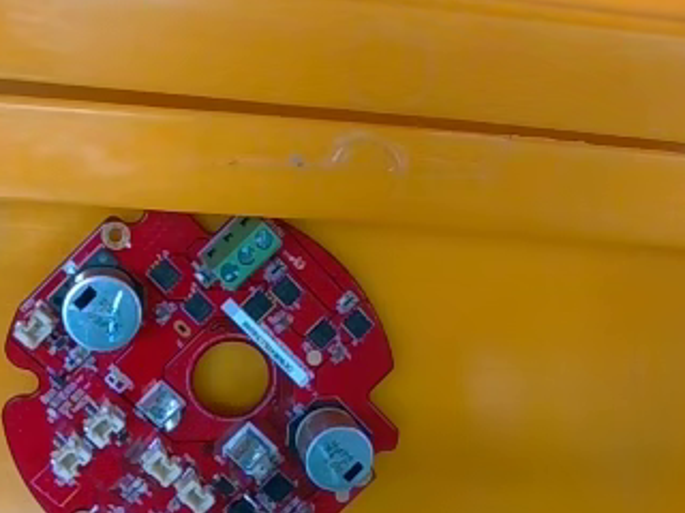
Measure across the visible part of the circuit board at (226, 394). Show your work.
Real size ≈ 8.1 cm
Opposite edges: (28, 394), (369, 394)
Apparent size = 369 − 28 = 341 px
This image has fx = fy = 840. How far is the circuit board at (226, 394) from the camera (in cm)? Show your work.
Depth = focal length × real size / apparent size = 840 × 8.1 / 341 = 20.0 cm
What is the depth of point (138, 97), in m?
0.121
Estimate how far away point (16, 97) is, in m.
0.120
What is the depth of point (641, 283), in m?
0.209
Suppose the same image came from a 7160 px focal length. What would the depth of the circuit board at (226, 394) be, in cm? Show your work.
Depth = focal length × real size / apparent size = 7160 × 8.1 / 341 = 170.1 cm
